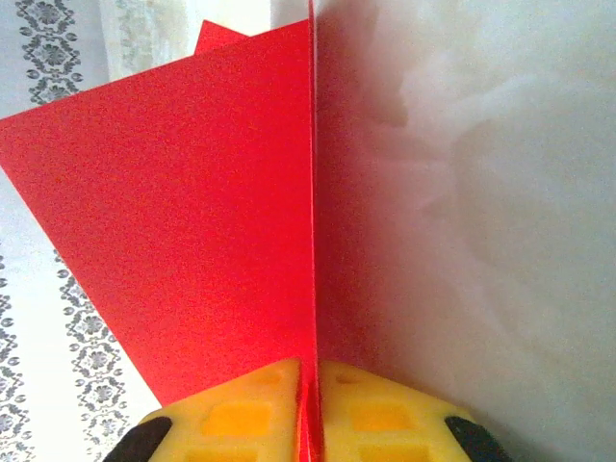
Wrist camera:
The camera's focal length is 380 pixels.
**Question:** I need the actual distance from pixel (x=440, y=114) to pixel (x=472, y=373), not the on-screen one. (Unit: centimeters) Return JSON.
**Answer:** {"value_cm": 4.6}

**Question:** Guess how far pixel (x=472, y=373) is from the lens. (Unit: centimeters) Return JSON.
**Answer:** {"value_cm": 6.7}

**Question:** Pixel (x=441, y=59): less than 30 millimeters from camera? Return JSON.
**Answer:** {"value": false}

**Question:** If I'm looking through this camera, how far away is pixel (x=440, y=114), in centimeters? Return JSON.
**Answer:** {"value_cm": 6.5}

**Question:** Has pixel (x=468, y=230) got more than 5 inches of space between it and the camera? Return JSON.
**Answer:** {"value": false}

